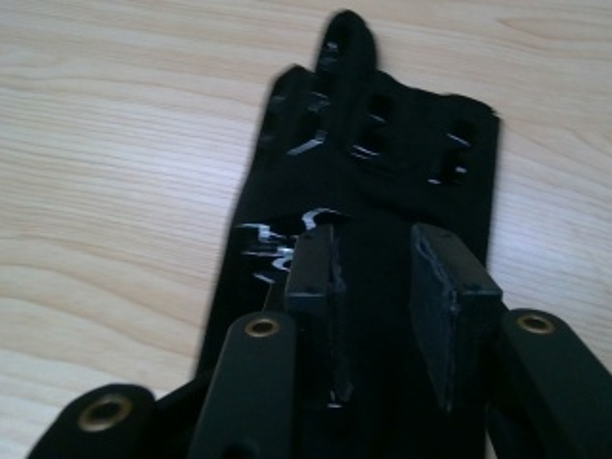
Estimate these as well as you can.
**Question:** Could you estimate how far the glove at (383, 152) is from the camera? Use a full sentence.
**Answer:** In this image, the depth of the glove at (383, 152) is roughly 15.5 cm.

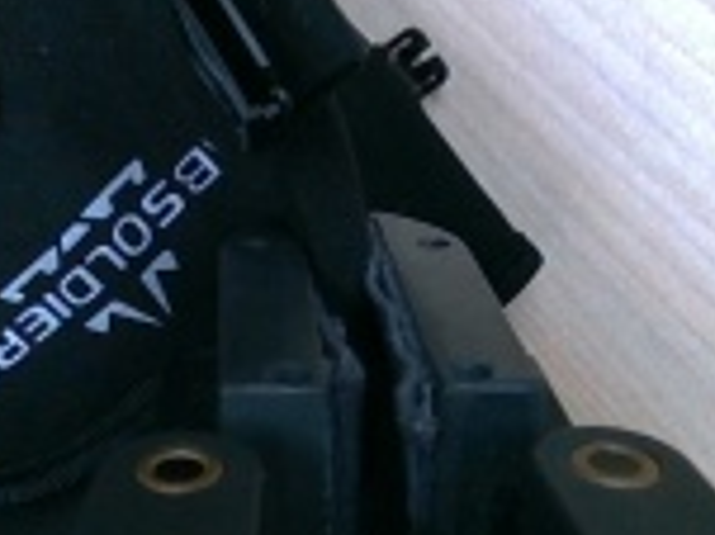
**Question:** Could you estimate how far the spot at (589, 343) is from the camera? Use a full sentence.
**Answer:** In this image, the depth of the spot at (589, 343) is roughly 18.0 cm.

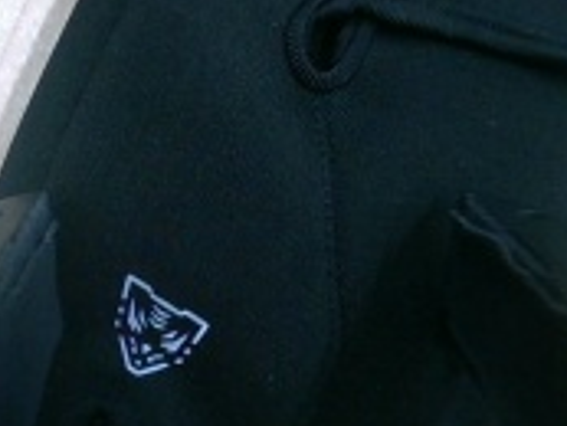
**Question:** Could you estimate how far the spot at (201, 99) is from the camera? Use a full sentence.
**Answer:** In this image, the depth of the spot at (201, 99) is roughly 9.6 cm.

